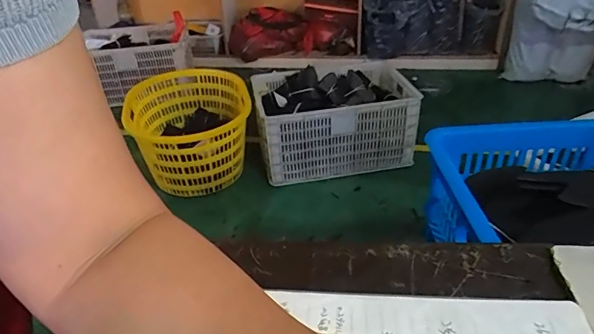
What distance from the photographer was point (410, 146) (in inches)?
72.59

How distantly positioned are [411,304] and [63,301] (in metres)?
0.199

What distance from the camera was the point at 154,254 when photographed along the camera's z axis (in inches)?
9.07

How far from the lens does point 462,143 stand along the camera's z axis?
2.305 feet

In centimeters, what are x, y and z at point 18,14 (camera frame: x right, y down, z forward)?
(-11.4, -6.2, 17.8)

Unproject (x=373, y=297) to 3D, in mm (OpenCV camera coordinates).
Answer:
(50, 85, 284)

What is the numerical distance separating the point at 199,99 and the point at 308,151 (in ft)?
2.138

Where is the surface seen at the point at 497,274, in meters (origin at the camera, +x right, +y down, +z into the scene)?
(0.140, 0.076, 0.307)

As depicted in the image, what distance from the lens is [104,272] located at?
0.726 ft

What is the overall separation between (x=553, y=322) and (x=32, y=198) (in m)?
0.293

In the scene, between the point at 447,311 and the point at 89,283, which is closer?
the point at 89,283

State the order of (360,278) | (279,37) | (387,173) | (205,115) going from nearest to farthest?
(360,278) < (387,173) < (205,115) < (279,37)

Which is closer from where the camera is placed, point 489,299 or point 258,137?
point 489,299

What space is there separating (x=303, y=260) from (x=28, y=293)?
0.573ft

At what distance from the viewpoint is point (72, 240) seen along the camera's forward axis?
0.218m

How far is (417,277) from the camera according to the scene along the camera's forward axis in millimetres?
305

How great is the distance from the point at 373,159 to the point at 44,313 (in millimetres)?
1602

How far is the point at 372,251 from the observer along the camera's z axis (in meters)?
0.326

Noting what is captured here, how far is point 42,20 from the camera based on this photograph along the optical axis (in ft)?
0.616

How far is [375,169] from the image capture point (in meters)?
1.779

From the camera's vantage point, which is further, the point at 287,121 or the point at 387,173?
the point at 387,173

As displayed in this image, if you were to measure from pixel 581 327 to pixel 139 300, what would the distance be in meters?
0.248

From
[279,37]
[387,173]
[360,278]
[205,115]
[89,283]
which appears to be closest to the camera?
[89,283]
